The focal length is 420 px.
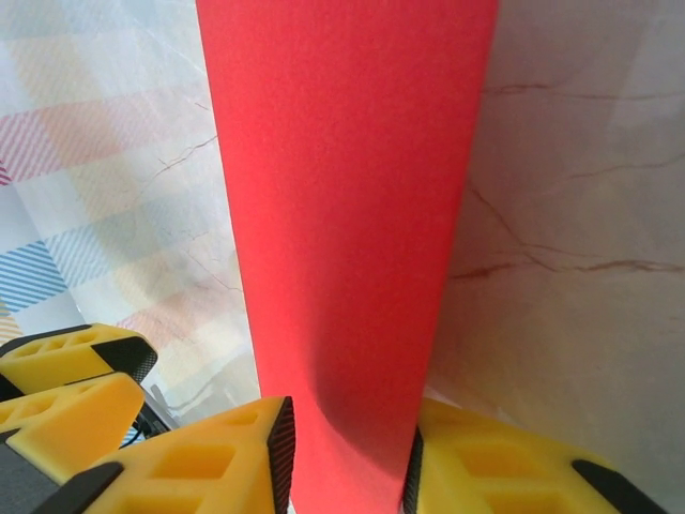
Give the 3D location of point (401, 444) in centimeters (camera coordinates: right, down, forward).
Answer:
(1.3, 3.7, 8.3)

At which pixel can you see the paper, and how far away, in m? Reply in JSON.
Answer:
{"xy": [343, 193], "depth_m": 0.070}

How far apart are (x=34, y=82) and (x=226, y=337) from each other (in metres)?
0.20

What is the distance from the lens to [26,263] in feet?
1.99

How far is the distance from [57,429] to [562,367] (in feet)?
0.50

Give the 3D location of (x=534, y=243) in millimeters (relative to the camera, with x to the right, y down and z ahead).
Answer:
(31, -2, 66)

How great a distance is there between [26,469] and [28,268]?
59.7 centimetres

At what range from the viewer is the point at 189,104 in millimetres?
125

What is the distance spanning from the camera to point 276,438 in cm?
7.5

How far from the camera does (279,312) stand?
110 mm

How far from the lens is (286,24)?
68 millimetres

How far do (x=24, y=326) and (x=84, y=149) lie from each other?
0.54m

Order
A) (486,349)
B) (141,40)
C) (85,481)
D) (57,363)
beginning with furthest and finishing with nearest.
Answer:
(57,363) > (141,40) > (486,349) > (85,481)

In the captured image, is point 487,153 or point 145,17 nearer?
point 487,153

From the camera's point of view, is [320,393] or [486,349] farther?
[320,393]

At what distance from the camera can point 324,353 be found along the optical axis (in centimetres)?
9.5

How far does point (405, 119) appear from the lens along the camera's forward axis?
0.06 metres

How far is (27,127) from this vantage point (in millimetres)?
320
